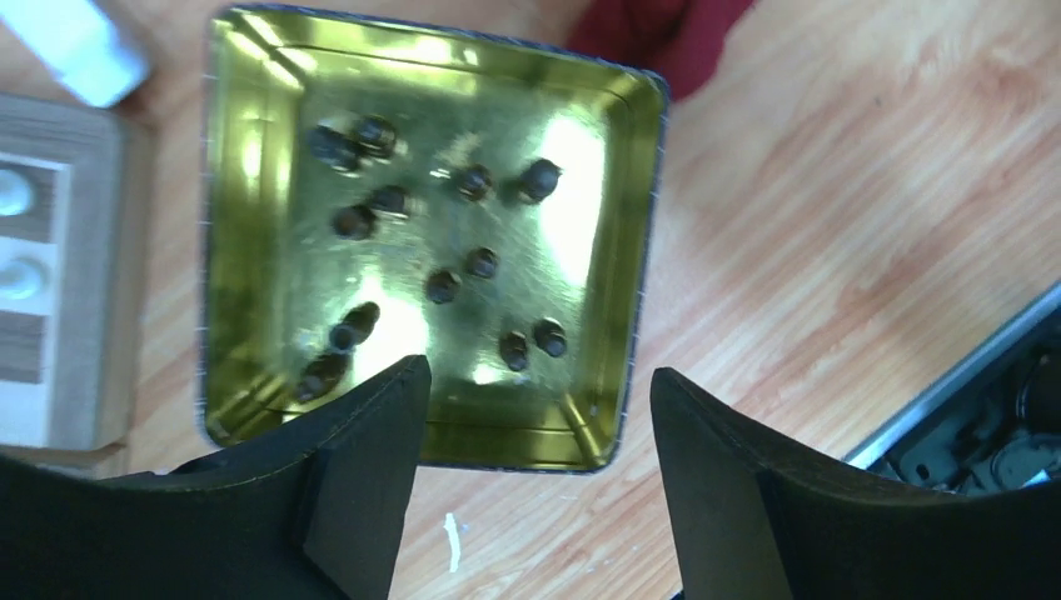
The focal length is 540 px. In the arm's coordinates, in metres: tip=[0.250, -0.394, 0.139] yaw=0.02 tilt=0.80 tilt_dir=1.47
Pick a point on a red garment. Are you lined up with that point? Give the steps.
Red garment: pixel (661, 36)
Going straight down, the gripper lands at: (510, 321)
Offset right in the picture ≈ 0.064 m
Offset up in the picture ≈ 0.131 m
Picture right, in the arm's axes = (cos(yaw), sin(yaw)) = (cos(0.02), sin(0.02)) = (1.000, 0.020)
Picture up, in the arm's axes = (-sin(yaw), cos(yaw)) = (-0.020, 1.000)
Move = offset right × picture right + offset up × picture up = 0.064 × (1.000, 0.020) + 0.131 × (-0.020, 1.000) = (0.061, 0.132) m
Goal = tip + move = (0.250, -0.394) + (0.061, 0.132) = (0.311, -0.262) m
Length of the move = √(0.061² + 0.132²) = 0.145 m
Lined up (within 0.02 m)? 0.145 ≥ 0.02, so no
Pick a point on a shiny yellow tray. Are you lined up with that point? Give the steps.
Shiny yellow tray: pixel (329, 255)
Going straight down, the gripper lands at: (510, 321)
Offset right in the picture ≈ -0.086 m
Offset up in the picture ≈ 0.031 m
Picture right, in the arm's axes = (cos(yaw), sin(yaw)) = (cos(0.02), sin(0.02)) = (1.000, 0.020)
Picture up, in the arm's axes = (-sin(yaw), cos(yaw)) = (-0.020, 1.000)
Move = offset right × picture right + offset up × picture up = -0.086 × (1.000, 0.020) + 0.031 × (-0.020, 1.000) = (-0.087, 0.029) m
Goal = tip + move = (0.250, -0.394) + (-0.087, 0.029) = (0.163, -0.365) m
Length of the move = √((-0.087)² + 0.029²) = 0.092 m
Lined up (within 0.02 m)? 0.092 ≥ 0.02, so no
